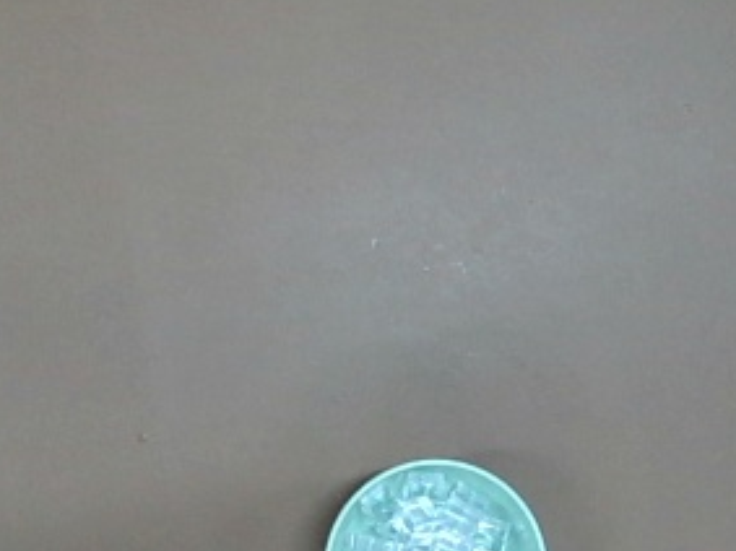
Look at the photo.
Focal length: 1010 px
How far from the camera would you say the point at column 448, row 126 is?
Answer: 66.9 cm.
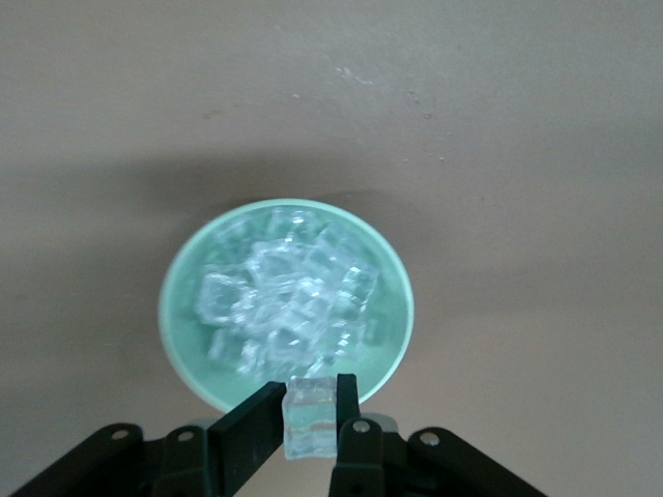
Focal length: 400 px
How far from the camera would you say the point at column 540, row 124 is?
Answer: 24.7 cm.
